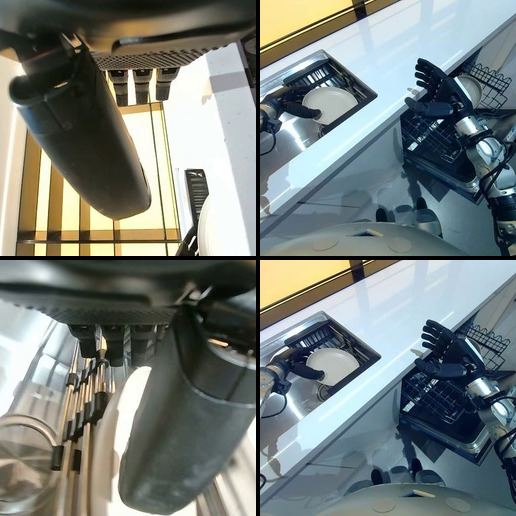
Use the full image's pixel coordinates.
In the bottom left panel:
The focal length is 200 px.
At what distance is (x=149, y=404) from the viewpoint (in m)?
0.063

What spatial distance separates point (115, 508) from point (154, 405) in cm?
7.9

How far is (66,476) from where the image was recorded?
0.429 ft

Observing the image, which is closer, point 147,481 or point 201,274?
point 201,274

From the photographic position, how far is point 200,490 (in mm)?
71

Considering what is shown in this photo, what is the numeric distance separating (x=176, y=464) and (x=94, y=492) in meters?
0.069

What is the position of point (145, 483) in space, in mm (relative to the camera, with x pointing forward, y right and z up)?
(74, 6, -35)

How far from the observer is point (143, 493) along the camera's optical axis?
77 mm

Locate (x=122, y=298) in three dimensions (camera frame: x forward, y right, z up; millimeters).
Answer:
(54, -2, 24)

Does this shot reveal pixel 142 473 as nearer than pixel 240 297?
No

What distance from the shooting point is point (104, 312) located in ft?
0.212

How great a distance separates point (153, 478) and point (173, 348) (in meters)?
0.047

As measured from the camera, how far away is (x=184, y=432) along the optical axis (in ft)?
0.189

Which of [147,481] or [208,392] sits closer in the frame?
[208,392]

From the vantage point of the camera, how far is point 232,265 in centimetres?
4.5

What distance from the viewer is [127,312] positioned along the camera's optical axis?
6.4 cm

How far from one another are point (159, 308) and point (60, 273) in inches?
1.13

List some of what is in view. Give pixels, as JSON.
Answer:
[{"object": "rack wires", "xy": [86, 410]}, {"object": "sink drain", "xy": [9, 465]}]
